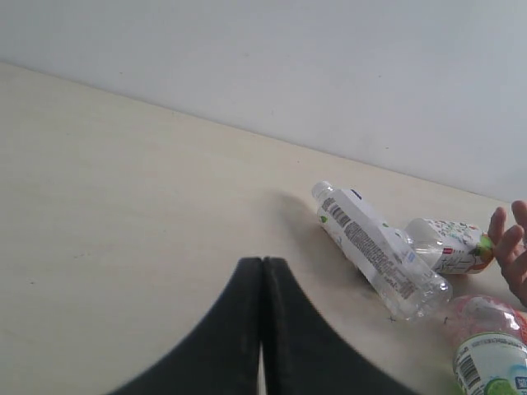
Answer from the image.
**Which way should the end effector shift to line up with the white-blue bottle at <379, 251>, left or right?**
right

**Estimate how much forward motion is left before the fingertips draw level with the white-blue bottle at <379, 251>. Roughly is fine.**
approx. 11 in

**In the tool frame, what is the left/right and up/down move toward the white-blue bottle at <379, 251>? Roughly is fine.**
5 in to the right / 6 in down

